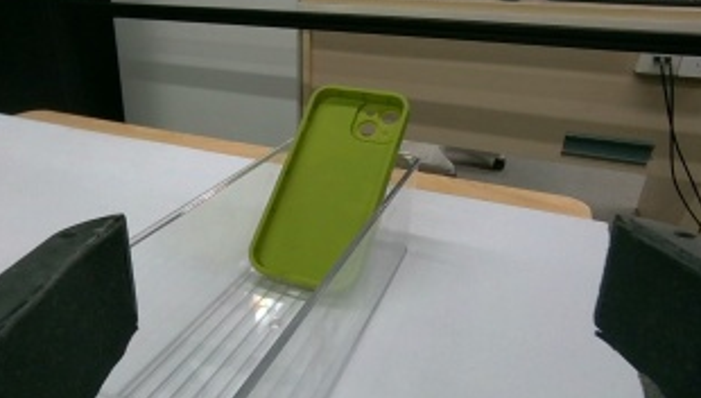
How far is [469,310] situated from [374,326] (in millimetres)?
62

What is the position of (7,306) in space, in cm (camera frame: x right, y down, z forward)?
(-4.3, 1.4, 5.9)

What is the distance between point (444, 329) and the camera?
11.30 inches

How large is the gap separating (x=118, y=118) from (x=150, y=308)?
1568 mm

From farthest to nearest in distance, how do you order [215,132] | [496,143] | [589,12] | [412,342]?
[215,132], [496,143], [589,12], [412,342]

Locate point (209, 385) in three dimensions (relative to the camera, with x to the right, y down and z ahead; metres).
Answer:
(-0.070, 0.092, 0.237)

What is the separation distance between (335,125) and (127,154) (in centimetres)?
28.6

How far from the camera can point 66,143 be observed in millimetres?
556

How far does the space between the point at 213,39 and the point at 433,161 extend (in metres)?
0.947

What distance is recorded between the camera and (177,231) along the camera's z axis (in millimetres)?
253

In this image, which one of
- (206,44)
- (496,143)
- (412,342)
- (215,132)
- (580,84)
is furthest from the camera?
(215,132)

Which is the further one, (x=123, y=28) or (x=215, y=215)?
(x=123, y=28)

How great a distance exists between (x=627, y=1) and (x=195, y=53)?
4.311ft

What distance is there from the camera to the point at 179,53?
1.691 meters

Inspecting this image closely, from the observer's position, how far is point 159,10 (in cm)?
131.9

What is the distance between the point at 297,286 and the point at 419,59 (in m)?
1.247

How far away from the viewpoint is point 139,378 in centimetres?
23.8

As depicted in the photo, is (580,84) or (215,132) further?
(215,132)

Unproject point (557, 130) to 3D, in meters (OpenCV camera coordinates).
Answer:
(0.570, -0.191, 1.394)

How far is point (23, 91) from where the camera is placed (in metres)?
1.459

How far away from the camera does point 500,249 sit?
376 mm

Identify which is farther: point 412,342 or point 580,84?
point 580,84

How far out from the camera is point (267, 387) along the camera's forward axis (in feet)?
0.517
